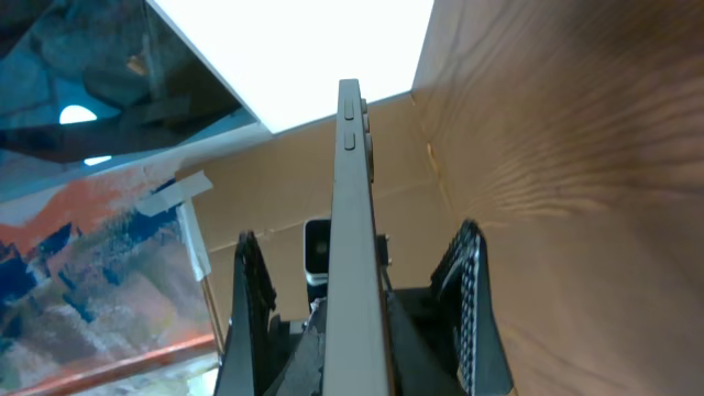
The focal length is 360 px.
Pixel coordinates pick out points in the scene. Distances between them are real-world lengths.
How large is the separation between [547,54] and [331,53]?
1.215 ft

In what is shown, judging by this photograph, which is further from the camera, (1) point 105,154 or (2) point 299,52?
(1) point 105,154

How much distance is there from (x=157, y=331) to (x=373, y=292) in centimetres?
90.8

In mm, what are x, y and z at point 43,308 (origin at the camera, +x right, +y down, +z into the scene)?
(-722, 266, 835)

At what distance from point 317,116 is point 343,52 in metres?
0.240

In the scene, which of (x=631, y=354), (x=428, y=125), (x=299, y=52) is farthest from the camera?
(x=428, y=125)

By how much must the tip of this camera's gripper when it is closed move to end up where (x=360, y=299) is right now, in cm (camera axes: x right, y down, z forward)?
(0.3, -1.4, -2.3)

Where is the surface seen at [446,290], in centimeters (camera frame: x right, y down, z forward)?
(4.9, 4.8, 18.0)

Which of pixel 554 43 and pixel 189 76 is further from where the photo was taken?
pixel 189 76

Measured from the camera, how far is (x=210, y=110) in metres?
0.753

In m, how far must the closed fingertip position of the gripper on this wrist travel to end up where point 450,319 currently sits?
0.104

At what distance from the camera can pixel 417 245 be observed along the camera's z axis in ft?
2.606

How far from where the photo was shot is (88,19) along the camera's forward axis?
0.453 meters

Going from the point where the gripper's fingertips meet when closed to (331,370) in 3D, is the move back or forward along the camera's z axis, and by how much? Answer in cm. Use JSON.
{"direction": "back", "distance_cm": 3.4}

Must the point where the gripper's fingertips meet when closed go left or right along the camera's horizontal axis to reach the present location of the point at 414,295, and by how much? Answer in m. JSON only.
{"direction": "right", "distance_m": 0.038}

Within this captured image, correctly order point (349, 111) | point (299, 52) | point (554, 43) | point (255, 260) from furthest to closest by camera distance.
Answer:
point (299, 52)
point (554, 43)
point (255, 260)
point (349, 111)

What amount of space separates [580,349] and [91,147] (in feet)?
3.127

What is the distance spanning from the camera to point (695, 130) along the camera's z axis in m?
0.204

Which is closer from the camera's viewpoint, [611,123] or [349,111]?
[349,111]

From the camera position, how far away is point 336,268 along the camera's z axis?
7.9 cm

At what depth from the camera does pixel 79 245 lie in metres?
0.846

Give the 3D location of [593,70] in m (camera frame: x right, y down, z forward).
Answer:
(0.183, -0.094, 0.265)

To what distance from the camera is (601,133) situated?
27.7cm

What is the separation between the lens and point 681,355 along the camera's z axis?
268mm

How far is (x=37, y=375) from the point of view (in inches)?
32.30

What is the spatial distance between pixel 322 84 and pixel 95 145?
0.522 meters

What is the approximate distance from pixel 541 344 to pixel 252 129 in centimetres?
71.3
